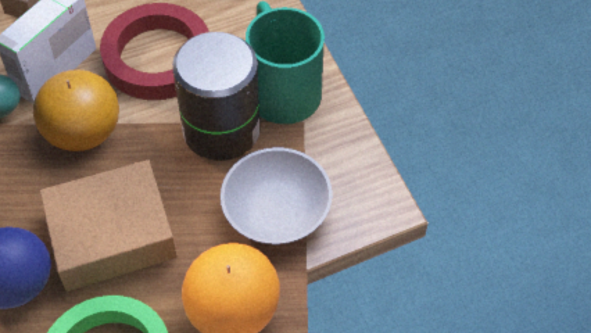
In camera coordinates, the box seen at (x=107, y=225) has a depth of 33.3 in.
The depth of the point at (x=489, y=169) is 80.2 in.
The ball seen at (x=7, y=267) sits 31.5 in from the camera.
From the point at (x=489, y=169) to the ball seen at (x=7, y=267) it is 55.0 in.
The point at (x=90, y=310) is at a depth of 32.3 in.
The camera sees the point at (x=74, y=186) at a depth of 34.1 in.
The direct distance between the box seen at (x=107, y=225) and the point at (x=465, y=131) works out to 53.5 in.
